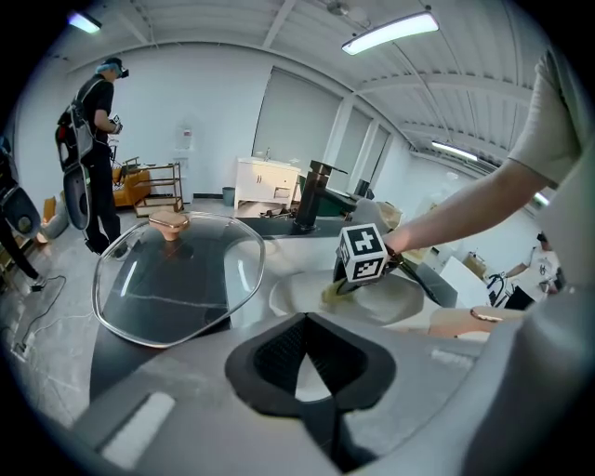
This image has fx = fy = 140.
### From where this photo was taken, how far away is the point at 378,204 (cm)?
270 cm

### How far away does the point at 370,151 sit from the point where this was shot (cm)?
300 cm

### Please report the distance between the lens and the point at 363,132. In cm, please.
264 cm

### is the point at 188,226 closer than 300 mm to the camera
Yep

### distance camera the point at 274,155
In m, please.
2.35 m

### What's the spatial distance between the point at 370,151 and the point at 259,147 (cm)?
270 cm

